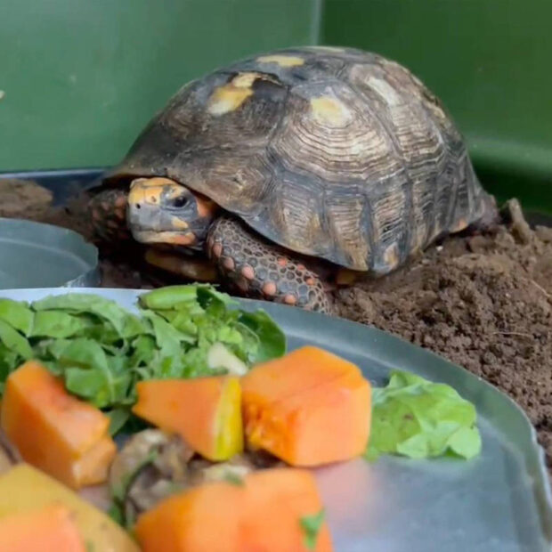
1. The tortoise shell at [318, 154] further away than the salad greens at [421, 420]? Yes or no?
yes
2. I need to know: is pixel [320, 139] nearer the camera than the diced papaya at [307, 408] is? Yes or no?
no
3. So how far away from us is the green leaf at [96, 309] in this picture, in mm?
584 mm
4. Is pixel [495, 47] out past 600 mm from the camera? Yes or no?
yes
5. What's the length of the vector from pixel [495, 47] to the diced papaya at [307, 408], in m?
0.607 m
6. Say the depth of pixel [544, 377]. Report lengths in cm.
68.2 cm
